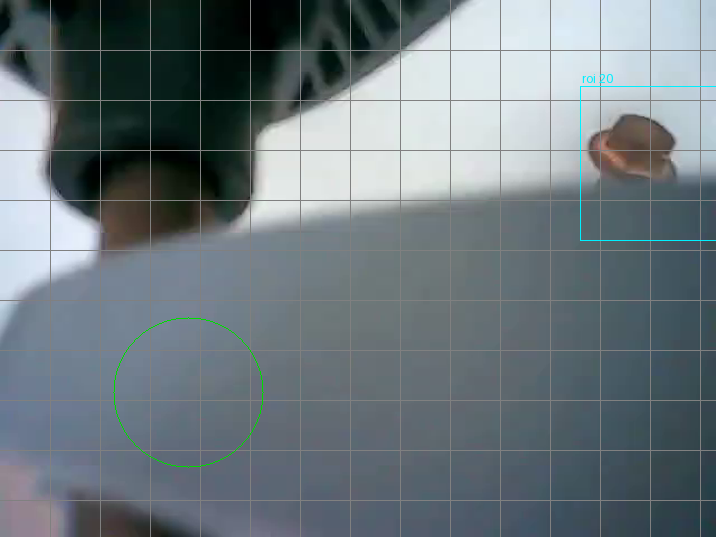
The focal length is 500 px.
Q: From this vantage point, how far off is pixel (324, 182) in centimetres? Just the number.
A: 38.3
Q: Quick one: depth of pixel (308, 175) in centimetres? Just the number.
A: 38.2
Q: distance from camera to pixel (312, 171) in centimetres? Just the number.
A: 38.2
